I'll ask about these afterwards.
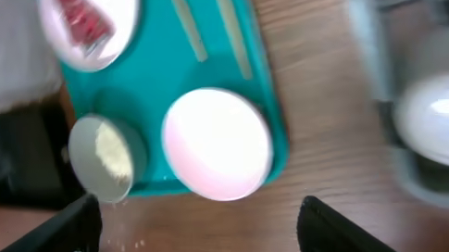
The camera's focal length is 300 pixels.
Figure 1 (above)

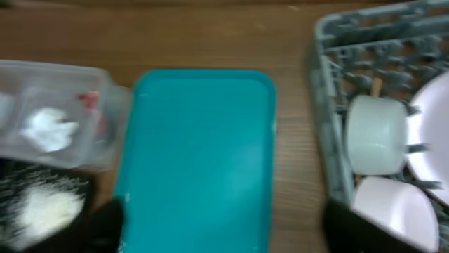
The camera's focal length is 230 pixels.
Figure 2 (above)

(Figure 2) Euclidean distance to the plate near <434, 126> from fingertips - 40.7cm
